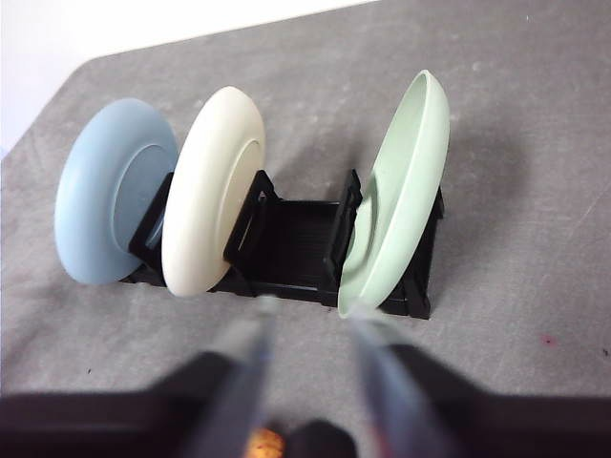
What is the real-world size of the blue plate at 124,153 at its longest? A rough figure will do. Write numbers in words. Seven inches.
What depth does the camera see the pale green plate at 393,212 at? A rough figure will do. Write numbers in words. Ten inches.
